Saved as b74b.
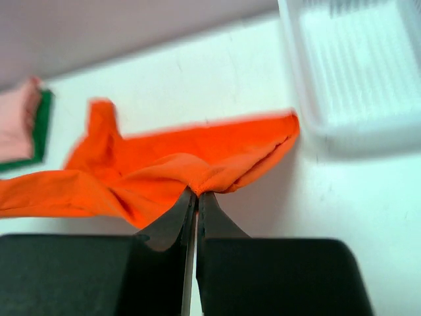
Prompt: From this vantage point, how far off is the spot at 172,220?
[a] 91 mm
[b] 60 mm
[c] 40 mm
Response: a

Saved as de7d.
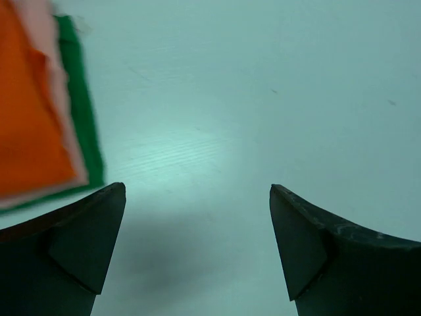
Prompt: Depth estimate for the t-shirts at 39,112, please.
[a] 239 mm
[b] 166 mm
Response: a

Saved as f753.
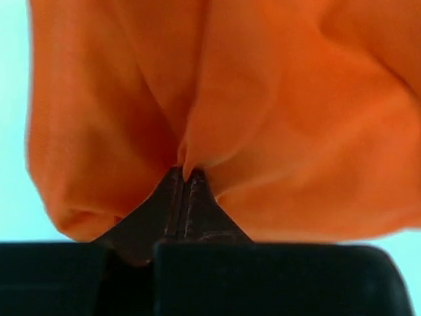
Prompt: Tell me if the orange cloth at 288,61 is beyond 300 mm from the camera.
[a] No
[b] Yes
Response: a

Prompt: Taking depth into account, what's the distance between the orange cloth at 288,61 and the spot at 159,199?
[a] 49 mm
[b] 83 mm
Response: b

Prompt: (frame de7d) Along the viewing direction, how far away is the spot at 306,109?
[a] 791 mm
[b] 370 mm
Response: b

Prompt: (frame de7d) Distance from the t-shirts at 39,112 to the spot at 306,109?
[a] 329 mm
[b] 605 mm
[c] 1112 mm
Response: a

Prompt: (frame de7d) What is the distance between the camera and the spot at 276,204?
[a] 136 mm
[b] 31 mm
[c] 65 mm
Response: a

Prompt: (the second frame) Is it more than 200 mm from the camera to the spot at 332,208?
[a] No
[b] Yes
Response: b

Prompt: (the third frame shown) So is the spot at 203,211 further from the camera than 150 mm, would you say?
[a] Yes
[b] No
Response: b

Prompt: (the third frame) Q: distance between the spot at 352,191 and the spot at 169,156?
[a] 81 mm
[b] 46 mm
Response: a

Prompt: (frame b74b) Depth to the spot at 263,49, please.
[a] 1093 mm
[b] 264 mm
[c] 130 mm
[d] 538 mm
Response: d

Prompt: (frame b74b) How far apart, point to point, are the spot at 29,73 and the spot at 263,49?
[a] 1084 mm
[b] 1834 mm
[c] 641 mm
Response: c

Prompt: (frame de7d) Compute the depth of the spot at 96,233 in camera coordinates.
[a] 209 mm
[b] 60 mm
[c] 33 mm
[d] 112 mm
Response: d

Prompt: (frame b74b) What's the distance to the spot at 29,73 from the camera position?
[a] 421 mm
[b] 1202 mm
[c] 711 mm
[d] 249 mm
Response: c

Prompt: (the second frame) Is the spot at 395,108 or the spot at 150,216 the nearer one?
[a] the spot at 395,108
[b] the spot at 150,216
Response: b

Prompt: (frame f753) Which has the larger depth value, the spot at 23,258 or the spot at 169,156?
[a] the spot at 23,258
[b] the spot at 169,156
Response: b

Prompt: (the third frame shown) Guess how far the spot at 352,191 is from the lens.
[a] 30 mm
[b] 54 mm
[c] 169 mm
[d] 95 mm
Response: c

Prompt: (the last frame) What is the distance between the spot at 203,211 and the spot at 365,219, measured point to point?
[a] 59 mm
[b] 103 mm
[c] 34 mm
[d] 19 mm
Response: b

